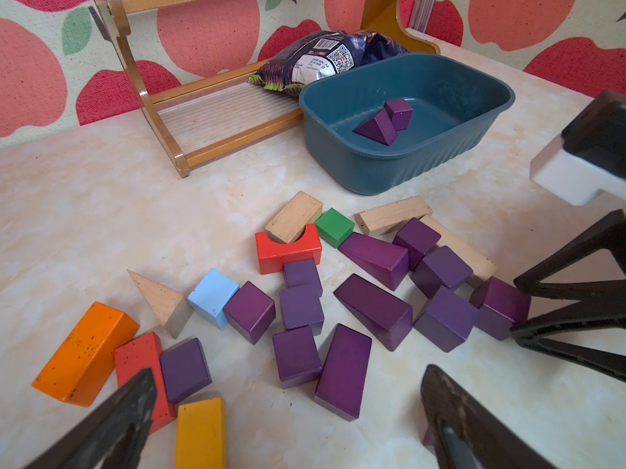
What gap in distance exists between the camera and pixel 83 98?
38.3 centimetres

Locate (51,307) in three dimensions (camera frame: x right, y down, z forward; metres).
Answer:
(-0.233, 0.062, 0.212)

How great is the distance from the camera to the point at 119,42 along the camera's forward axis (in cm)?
26.4

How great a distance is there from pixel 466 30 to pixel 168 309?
0.79 metres

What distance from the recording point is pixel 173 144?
11.61 inches

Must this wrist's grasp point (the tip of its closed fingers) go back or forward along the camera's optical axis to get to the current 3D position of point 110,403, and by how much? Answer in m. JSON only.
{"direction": "back", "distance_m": 0.025}

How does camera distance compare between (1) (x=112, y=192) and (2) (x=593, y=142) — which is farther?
(1) (x=112, y=192)

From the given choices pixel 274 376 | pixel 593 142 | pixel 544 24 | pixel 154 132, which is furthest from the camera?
pixel 544 24

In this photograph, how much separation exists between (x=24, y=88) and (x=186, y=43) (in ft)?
0.81

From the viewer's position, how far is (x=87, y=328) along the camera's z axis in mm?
178

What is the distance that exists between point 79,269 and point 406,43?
598mm

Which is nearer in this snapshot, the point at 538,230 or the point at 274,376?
the point at 274,376

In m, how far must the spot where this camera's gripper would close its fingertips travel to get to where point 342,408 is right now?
0.10

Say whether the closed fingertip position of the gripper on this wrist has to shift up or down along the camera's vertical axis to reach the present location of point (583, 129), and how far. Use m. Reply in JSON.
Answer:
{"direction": "up", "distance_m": 0.095}

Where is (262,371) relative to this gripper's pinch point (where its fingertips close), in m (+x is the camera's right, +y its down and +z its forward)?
(-0.029, 0.050, 0.105)

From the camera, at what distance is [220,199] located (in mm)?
299

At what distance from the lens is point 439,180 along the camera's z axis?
33.8cm

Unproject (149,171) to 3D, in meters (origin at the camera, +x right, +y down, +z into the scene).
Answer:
(-0.213, -0.076, 0.319)

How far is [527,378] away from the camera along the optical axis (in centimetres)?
21.6

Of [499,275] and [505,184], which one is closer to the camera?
[499,275]

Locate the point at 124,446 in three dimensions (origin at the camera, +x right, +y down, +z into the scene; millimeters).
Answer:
(-58, 61, 76)

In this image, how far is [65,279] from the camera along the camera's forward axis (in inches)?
8.96

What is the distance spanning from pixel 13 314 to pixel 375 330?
31.2 centimetres

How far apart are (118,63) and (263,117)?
0.25 meters

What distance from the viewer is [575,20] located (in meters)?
0.50

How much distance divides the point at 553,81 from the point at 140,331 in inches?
30.57

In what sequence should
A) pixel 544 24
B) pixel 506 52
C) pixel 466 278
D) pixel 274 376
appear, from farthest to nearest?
pixel 506 52
pixel 544 24
pixel 466 278
pixel 274 376
